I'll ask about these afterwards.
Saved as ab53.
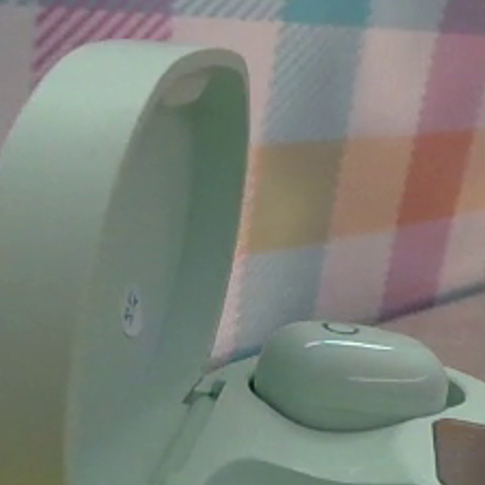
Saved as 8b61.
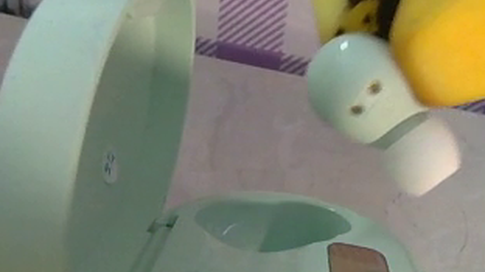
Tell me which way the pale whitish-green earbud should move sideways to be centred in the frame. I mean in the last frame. Left.
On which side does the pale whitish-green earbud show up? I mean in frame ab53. Right.
